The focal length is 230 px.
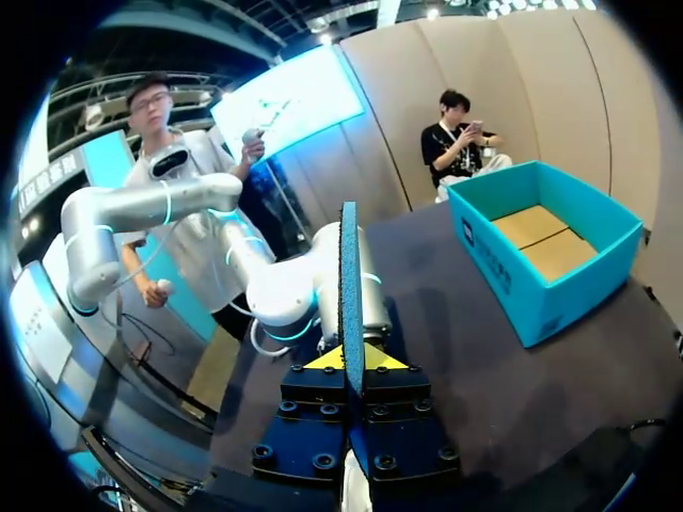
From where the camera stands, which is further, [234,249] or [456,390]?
[234,249]

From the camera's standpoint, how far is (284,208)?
200.9 cm

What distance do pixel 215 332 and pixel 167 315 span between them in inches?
26.11

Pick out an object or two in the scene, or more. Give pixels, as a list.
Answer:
- insole [349,283]

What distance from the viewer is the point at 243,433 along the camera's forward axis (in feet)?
1.036

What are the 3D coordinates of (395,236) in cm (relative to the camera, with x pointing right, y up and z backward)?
(11.8, 7.9, -67.6)

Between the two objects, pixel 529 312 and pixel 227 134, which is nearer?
pixel 529 312

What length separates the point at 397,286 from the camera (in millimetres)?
502

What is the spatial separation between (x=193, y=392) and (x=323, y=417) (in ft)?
8.054

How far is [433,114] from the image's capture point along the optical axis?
1400 millimetres

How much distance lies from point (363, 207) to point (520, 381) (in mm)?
1903

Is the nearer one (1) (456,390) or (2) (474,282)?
(1) (456,390)

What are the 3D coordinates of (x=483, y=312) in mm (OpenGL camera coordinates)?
(228, -89, -351)

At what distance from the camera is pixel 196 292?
0.643m

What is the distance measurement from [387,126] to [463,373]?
1.753 metres

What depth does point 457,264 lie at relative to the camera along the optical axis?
1.549ft

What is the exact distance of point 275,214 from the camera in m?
2.022

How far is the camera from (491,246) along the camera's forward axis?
32.5 cm
